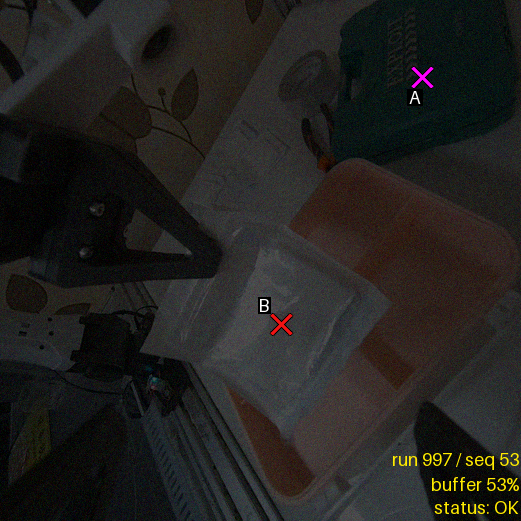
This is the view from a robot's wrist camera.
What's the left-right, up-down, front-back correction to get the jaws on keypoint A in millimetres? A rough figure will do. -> right: 176, up: 109, forward: 318
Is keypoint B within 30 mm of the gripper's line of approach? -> Yes.
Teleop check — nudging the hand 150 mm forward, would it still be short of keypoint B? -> No.
